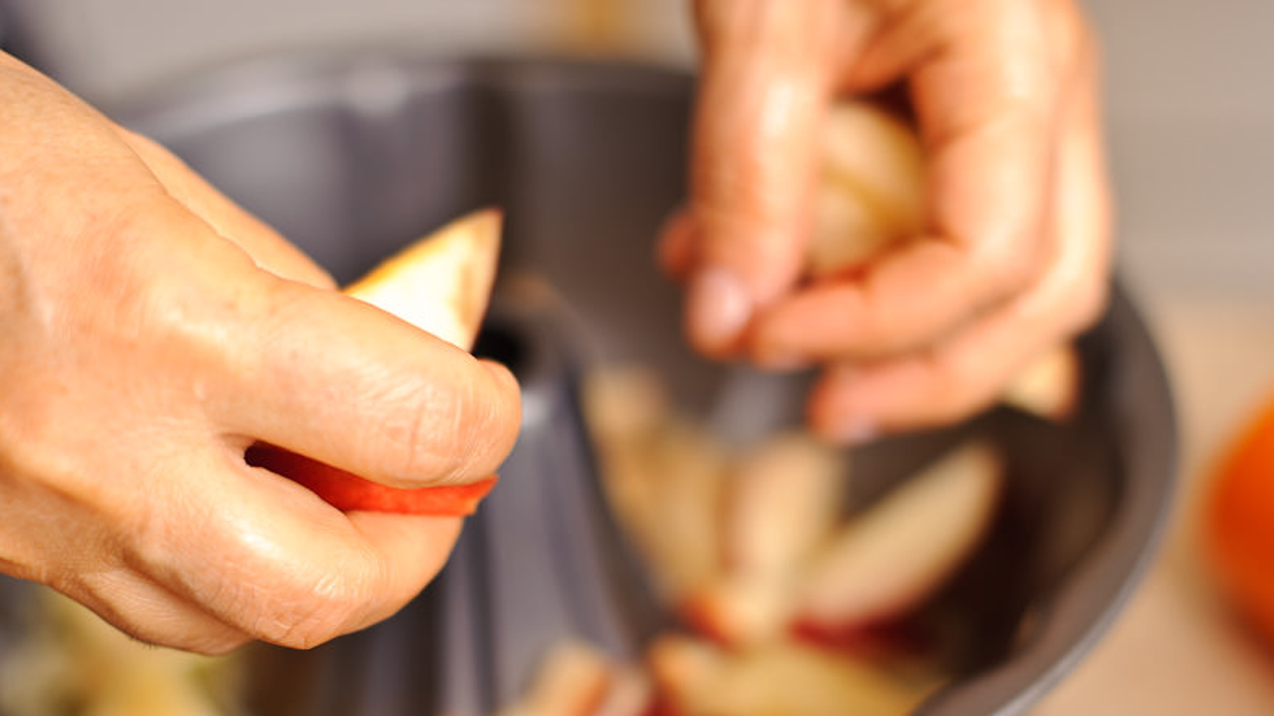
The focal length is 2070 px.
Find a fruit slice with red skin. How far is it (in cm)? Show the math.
Pixel: (441, 313)
Edge pixels: (352, 508), (475, 212)
Apparent span = √((475 - 352)² + (508 - 212)²) = 321 px
Real span ≈ 5.2 cm
Depth = focal length × real span / apparent span = 2070 × 5.2 / 321 = 33.5 cm
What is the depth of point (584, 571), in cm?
46.2
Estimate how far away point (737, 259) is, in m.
0.420
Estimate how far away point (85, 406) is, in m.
0.289
